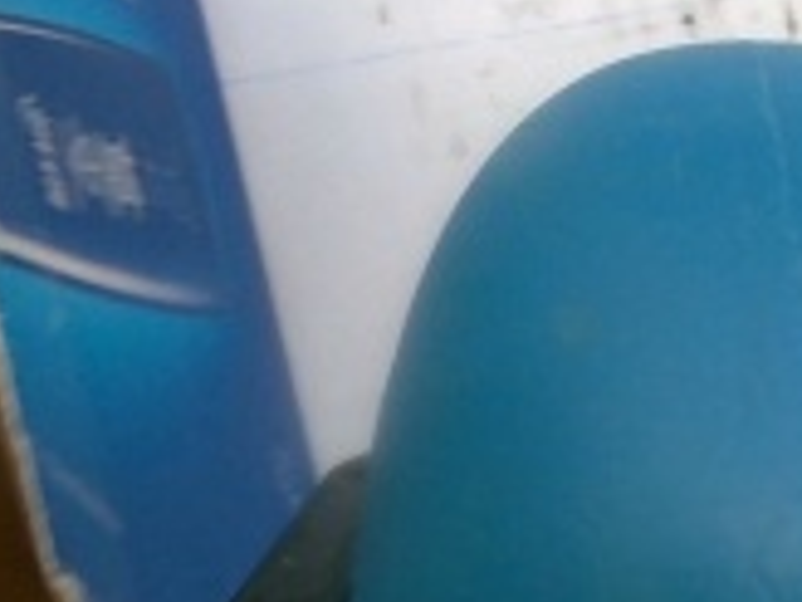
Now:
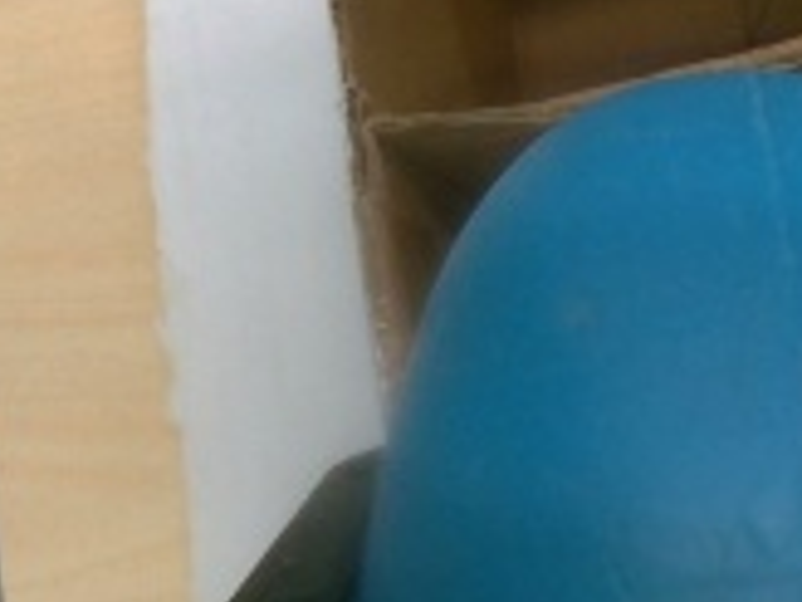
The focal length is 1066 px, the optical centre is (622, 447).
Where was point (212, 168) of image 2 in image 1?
out of view
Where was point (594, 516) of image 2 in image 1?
moved
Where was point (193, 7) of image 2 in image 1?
out of view
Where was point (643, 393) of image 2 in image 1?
moved
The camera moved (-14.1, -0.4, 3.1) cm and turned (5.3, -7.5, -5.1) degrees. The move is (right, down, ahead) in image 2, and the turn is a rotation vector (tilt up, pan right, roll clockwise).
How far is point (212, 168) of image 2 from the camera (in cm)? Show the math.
In image 1: out of view, so can't triangulate
Estimated depth: about 34.9 cm
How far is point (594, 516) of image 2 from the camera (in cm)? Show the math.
In image 1: it moved, so can't triangulate
Estimated depth: about 7.2 cm
